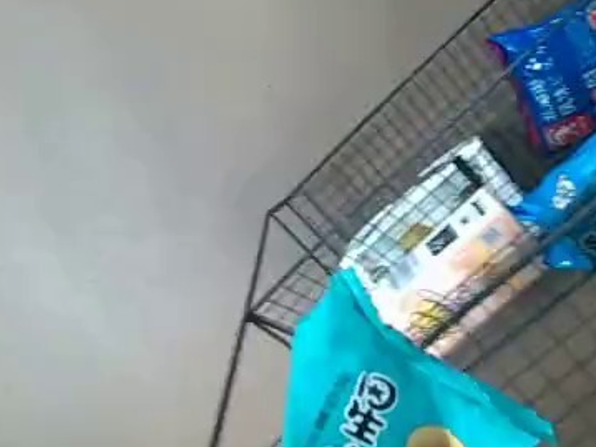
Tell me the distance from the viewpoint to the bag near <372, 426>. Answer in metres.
0.125 metres
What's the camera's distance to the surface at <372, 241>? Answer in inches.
21.3 inches
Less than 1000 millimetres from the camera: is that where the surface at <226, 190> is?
Yes
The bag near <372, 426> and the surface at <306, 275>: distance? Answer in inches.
19.6 inches
